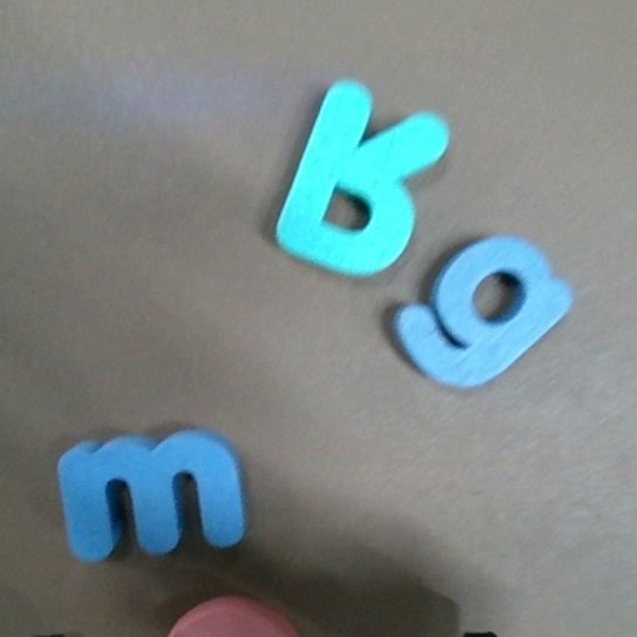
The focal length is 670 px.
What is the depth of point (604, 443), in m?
0.148
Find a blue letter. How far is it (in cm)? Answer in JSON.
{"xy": [369, 170], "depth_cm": 13.1}
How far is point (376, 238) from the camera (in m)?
0.133
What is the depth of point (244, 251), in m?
0.140
